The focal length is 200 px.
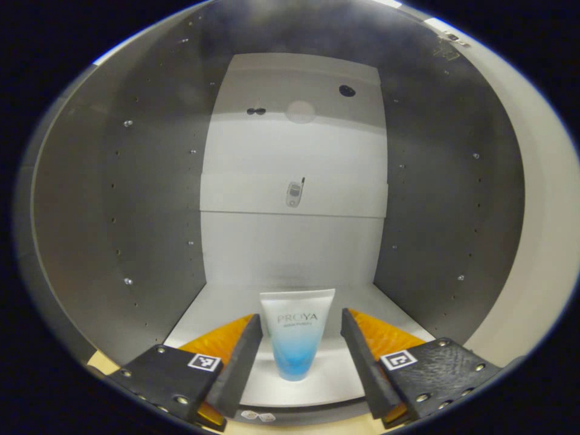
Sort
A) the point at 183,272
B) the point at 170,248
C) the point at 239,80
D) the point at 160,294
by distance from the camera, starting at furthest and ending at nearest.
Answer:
the point at 239,80, the point at 183,272, the point at 170,248, the point at 160,294

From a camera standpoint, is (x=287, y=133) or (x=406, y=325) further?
(x=287, y=133)

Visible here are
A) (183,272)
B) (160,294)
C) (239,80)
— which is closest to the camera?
(160,294)

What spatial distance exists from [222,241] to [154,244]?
0.608 feet

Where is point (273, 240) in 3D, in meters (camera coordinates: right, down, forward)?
(-0.034, 0.052, 0.387)

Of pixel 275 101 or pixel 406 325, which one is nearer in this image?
pixel 406 325

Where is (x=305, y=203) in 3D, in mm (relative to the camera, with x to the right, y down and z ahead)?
(31, -31, 385)

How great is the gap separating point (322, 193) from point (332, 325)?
279mm

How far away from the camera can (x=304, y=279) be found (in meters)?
0.397

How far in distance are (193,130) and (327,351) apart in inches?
16.78

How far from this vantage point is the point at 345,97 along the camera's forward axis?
0.363 m

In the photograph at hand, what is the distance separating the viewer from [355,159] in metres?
0.383

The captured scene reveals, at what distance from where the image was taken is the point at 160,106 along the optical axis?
0.152m

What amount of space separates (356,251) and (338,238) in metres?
0.057

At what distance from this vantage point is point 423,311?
0.673 ft

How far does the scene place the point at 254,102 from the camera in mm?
350

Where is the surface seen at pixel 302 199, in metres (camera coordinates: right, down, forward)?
(0.026, -0.041, 0.384)

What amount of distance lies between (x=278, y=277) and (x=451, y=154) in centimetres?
40.3

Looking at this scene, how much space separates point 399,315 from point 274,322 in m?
0.249

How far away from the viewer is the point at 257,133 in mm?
361

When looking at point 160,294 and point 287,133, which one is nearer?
point 160,294

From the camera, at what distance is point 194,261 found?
320mm

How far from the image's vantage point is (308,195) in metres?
0.384
